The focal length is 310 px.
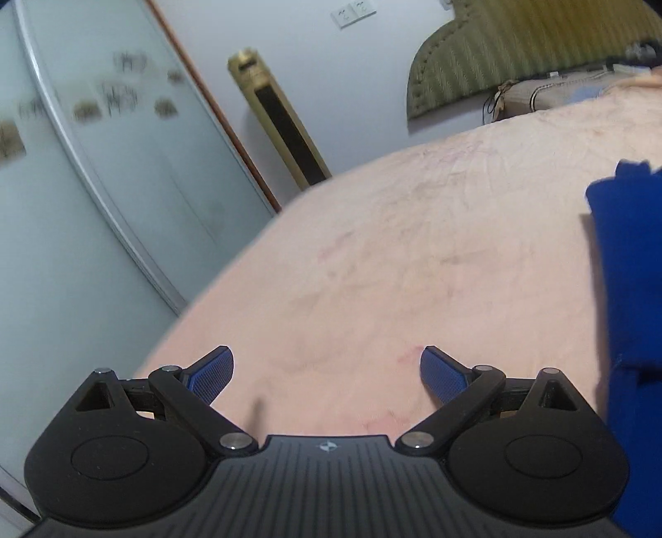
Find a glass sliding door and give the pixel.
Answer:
(103, 174)

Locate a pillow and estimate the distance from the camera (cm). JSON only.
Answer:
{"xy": [550, 93], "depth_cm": 58.3}

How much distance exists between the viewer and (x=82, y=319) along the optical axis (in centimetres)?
54.9

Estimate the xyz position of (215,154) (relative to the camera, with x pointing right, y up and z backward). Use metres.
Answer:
(-0.475, 0.509, -1.174)

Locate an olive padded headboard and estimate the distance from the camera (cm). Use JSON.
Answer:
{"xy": [517, 45], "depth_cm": 79.6}

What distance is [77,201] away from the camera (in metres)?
0.60

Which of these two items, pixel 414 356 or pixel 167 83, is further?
pixel 167 83

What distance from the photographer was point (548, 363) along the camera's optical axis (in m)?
0.11

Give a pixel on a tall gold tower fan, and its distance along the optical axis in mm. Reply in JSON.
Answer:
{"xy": [277, 120], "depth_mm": 1002}

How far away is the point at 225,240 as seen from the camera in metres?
1.09

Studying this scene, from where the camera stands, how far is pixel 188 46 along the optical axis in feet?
3.49

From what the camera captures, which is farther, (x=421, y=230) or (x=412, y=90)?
(x=412, y=90)

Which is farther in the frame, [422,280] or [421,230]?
[421,230]

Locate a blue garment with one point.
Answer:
(629, 331)

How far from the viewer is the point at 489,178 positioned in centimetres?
28.1

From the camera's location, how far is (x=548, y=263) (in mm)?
153

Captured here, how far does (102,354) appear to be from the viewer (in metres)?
0.57

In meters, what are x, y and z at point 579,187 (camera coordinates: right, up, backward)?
(0.211, 0.074, -0.188)

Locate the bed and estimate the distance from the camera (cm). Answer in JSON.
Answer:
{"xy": [413, 256], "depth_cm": 23.7}

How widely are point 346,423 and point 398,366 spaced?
0.136 feet

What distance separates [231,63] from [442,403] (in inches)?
47.50

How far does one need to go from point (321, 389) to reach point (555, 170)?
284mm

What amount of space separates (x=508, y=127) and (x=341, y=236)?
33.2cm
